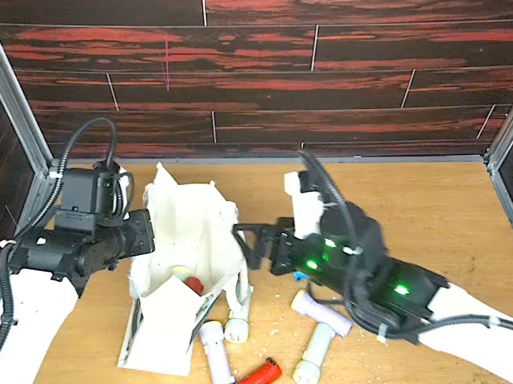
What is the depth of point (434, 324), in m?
0.504
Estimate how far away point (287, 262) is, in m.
0.640
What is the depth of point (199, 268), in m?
0.993
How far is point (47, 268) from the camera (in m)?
0.498
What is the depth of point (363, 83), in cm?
105.1
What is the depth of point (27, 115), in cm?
112.4
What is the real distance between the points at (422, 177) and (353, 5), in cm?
48.2
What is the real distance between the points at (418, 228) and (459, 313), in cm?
60.3
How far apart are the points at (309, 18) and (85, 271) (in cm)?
67.4
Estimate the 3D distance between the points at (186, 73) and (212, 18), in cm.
14.1
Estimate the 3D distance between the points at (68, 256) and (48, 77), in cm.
69.1
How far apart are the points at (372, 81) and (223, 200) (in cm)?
47.1
